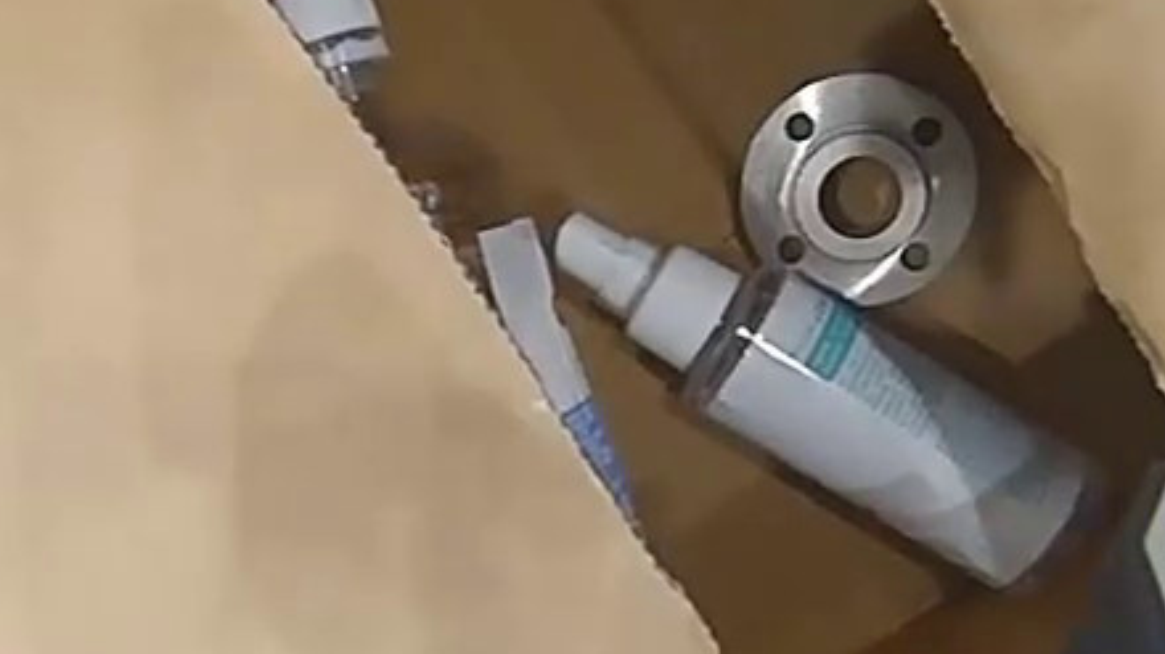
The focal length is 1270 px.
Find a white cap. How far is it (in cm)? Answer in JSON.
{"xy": [612, 263], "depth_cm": 30.2}
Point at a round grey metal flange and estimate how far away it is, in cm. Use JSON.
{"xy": [859, 189], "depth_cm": 29.3}
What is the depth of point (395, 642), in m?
0.184
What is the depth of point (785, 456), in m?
0.309
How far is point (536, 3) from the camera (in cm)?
30.3
